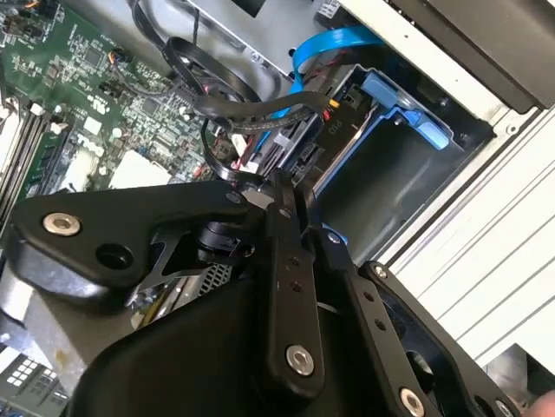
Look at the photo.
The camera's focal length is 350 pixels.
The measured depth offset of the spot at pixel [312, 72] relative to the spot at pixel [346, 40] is 4.2 centimeters.
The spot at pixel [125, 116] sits 30.4 centimeters from the camera.
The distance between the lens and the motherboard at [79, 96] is 30.0 centimeters.
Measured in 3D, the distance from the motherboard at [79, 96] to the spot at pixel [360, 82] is 25.7 centimeters.
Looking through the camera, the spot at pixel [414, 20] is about 13.3 centimeters away.
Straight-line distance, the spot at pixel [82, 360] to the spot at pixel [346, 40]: 14.3 centimeters.
